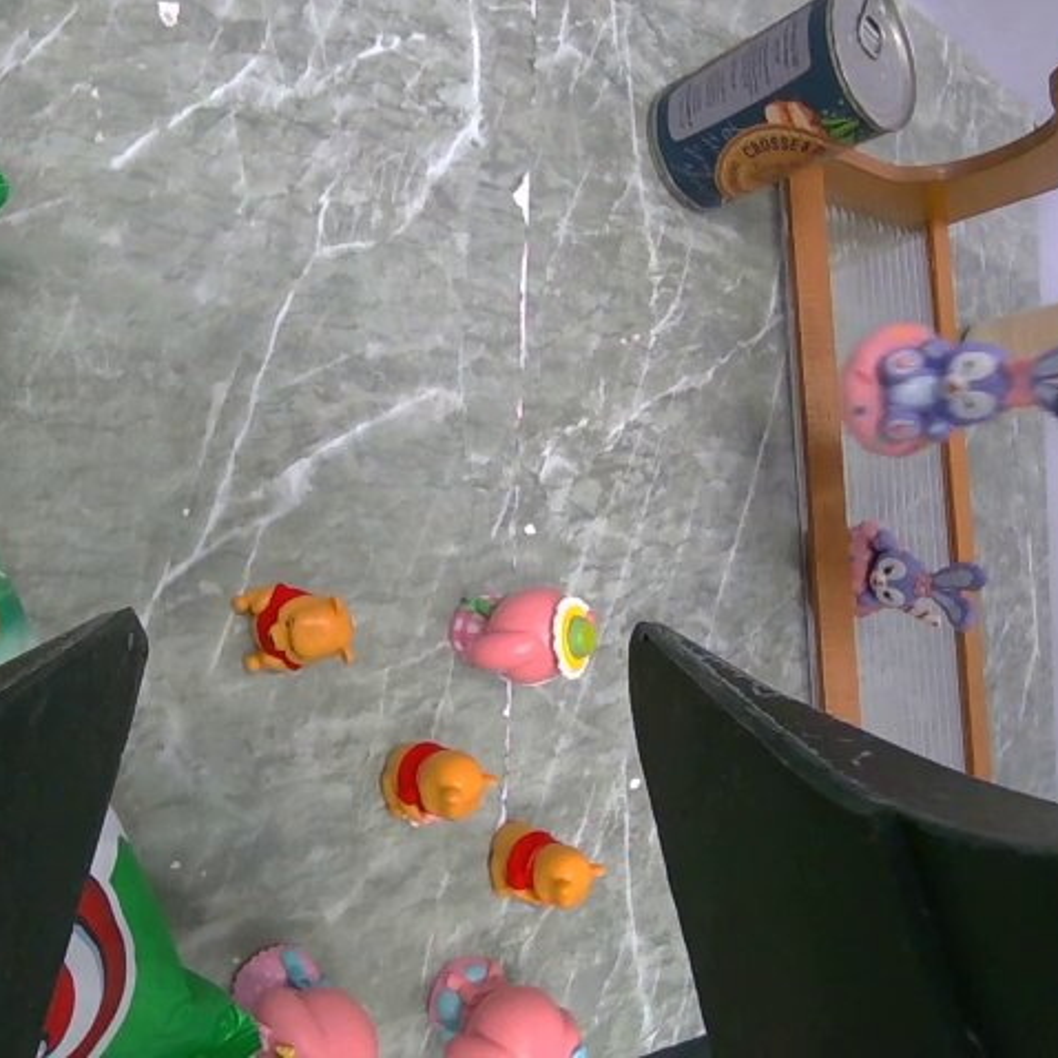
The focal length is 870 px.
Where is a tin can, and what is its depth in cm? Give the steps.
Pixel: (820, 85)
Endpoints: (754, 37), (810, 163)
Span in the image = √((810 − 754)² + (163 − 37)²) = 138 px
True span ≈ 6.6 cm
Distance = focal length × true span / span in the image = 870 × 6.6 / 138 = 41.6 cm
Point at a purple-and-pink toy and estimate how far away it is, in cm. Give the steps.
Pixel: (485, 1014)
Endpoints: (430, 1008), (561, 1008)
Span in the image = 561 − 430 = 131 px
True span ≈ 5.5 cm
Distance = focal length × true span / span in the image = 870 × 5.5 / 131 = 36.5 cm
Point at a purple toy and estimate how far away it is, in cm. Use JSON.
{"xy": [888, 572], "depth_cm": 51.4}
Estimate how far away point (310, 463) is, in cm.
34.6
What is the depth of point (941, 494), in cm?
62.3
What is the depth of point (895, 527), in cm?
58.9
